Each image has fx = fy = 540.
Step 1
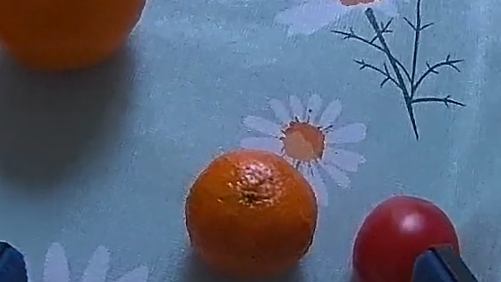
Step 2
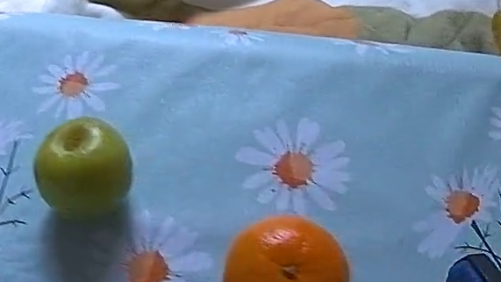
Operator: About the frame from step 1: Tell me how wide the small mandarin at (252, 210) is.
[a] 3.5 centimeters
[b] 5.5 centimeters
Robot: a
